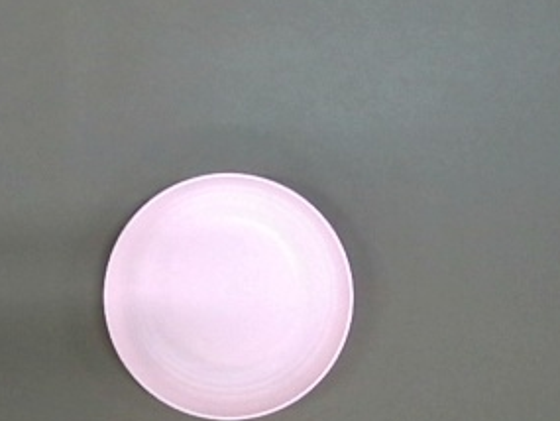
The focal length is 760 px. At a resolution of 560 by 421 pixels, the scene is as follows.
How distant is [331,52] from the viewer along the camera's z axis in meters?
0.615

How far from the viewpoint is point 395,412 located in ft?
2.118

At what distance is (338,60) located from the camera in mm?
616

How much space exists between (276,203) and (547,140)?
22.7 cm

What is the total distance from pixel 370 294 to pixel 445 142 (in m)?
0.137

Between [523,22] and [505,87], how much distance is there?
0.054m

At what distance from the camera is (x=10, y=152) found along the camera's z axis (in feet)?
1.986

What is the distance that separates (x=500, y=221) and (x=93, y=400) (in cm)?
36.5

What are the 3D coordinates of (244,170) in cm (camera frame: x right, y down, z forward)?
(-2.9, -3.3, 61.9)

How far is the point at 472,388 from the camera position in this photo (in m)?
0.648

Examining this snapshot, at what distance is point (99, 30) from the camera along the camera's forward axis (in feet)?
1.972

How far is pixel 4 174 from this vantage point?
1.990 feet

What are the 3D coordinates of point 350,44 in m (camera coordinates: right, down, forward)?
(0.056, -0.135, 0.616)

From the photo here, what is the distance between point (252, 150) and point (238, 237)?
0.071m

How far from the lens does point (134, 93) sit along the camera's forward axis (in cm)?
60.8

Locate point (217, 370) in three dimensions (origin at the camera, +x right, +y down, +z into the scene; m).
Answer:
(-0.052, 0.129, 0.623)

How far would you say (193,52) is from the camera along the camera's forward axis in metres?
0.608

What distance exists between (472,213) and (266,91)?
0.640 ft
